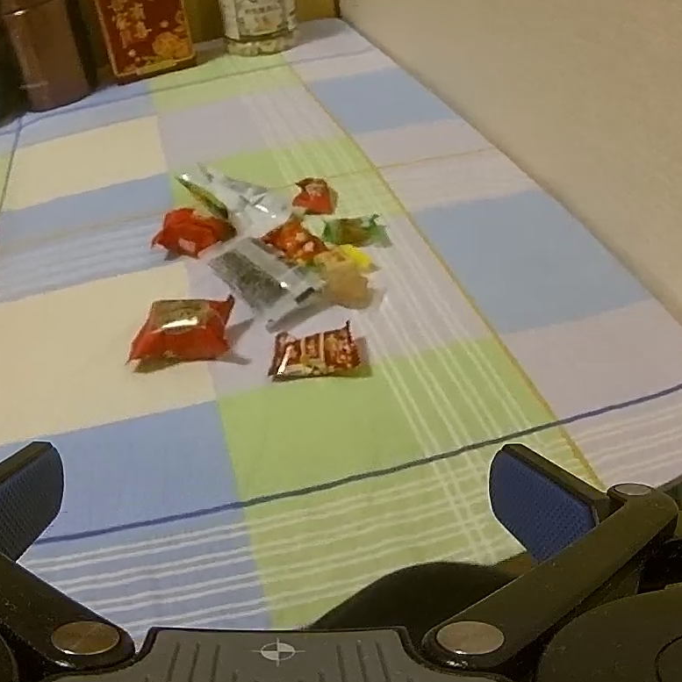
[request] Which way, left or right, would the small red snack packet located at (183, 327) travel in the picture if someone kicked it straight away from the small red-brown packet located at (319, 355)?
(A) right (B) left
[reply] B
[request] Scanning the photo from right to left, which object comes up first: the small red-brown packet located at (319, 355) or the small red snack packet located at (183, 327)?
(A) the small red-brown packet (B) the small red snack packet
[reply] A
